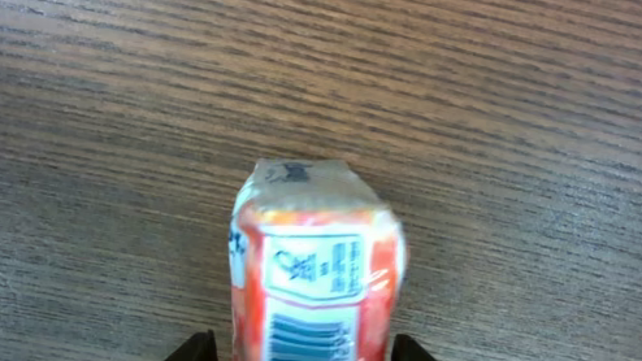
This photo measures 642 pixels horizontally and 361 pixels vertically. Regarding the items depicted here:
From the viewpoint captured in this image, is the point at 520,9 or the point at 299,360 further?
the point at 520,9

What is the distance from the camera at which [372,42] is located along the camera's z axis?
0.366 ft

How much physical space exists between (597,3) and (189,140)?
11.2 cm

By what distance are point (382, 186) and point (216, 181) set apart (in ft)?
0.152

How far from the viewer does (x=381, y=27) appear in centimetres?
11.1

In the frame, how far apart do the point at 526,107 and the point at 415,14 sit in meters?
0.039

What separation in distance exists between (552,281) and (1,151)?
0.163 m

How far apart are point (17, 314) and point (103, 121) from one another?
66 mm

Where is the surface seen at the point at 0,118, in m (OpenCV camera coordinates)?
(-0.087, -0.017, 0.111)

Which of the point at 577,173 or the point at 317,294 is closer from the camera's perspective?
the point at 317,294

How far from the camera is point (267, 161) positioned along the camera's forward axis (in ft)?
0.369

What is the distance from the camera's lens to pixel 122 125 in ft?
0.370

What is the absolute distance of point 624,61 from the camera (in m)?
0.116

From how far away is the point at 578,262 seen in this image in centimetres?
12.6

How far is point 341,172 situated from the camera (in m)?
0.105

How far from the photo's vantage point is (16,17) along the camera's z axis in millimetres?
106

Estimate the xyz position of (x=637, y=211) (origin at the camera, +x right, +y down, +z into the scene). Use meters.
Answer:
(0.091, 0.009, 0.124)

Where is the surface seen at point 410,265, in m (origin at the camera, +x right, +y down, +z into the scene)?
(0.026, 0.025, 0.124)

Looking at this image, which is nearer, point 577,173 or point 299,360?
point 299,360

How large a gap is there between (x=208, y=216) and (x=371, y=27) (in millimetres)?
67

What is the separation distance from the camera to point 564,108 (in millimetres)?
117
